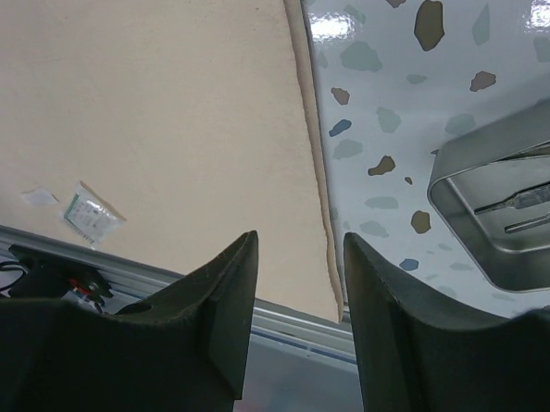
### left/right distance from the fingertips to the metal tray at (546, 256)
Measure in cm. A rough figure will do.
right: 14 cm

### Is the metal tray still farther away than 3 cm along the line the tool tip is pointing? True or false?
false

